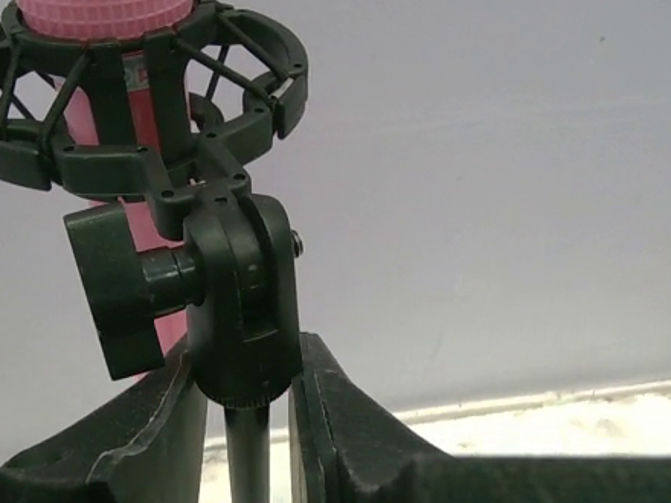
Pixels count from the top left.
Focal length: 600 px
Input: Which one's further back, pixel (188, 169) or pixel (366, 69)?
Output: pixel (366, 69)
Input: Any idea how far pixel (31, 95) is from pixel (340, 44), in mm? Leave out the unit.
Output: 130
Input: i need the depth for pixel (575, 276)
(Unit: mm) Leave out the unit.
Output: 404
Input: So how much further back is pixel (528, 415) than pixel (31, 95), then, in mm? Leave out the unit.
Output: 242
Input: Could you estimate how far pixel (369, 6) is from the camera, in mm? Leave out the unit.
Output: 258
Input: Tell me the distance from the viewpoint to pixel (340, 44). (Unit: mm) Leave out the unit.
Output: 265
